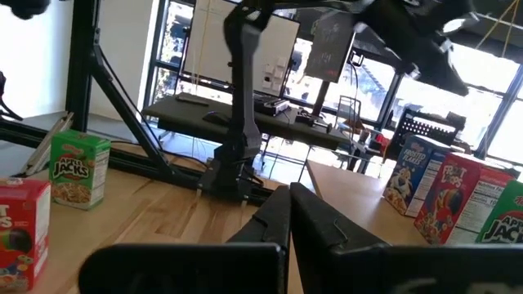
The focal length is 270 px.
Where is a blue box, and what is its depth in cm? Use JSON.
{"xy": [423, 153], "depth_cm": 41.6}
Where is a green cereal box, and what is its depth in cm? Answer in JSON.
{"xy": [78, 162], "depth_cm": 43.0}
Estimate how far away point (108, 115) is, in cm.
321.0
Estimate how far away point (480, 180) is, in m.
0.306
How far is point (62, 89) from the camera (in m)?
3.091
